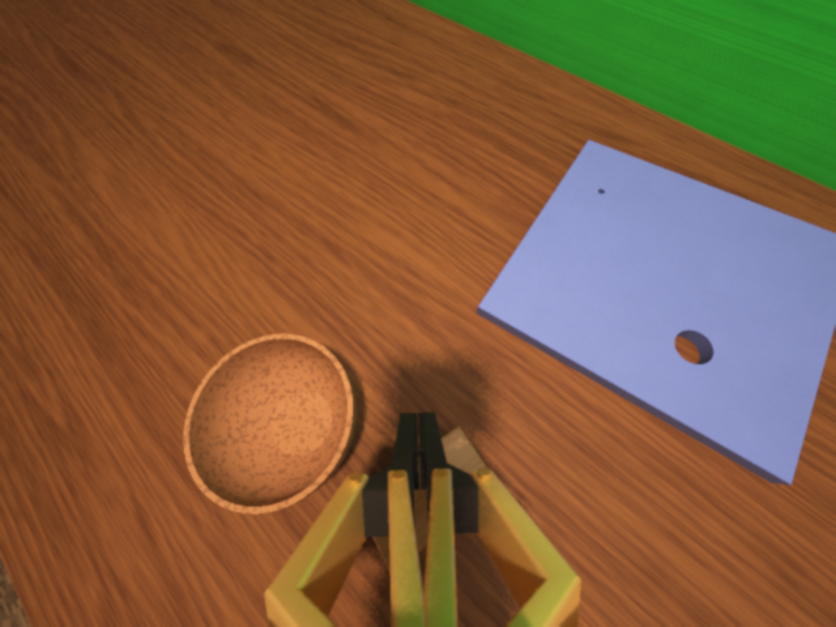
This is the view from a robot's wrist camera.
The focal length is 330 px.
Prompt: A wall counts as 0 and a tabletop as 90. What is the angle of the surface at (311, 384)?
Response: around 52°

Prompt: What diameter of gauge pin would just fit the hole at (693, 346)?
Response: around 0.023 meters

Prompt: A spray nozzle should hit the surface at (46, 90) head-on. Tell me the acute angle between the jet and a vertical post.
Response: around 0°

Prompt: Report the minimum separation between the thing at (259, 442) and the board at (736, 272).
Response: around 0.100 meters

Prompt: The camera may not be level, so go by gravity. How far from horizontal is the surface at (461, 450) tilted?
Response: around 1°

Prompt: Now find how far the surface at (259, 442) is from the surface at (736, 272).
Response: around 0.344 meters

